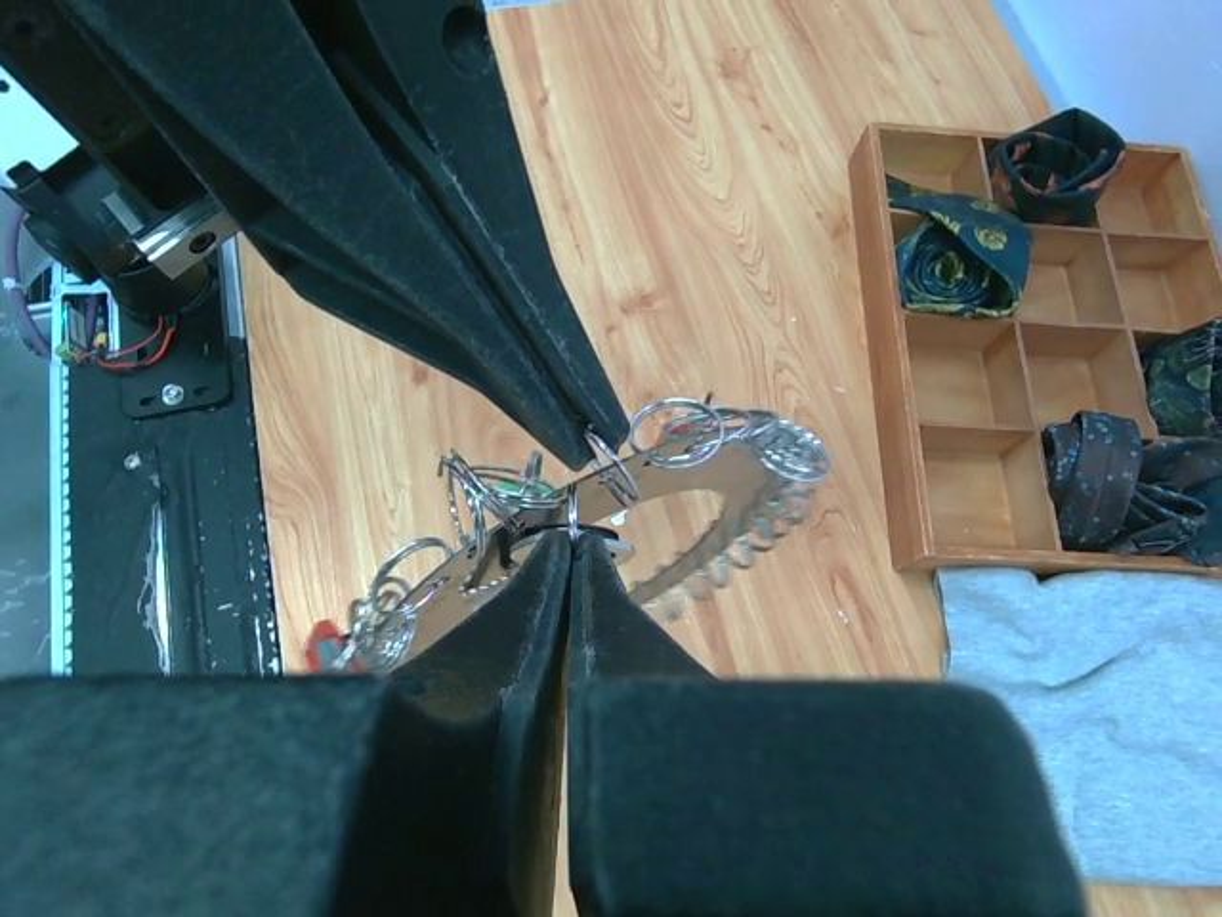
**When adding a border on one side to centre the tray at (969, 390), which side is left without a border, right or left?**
left

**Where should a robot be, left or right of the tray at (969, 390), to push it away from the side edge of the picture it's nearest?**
right

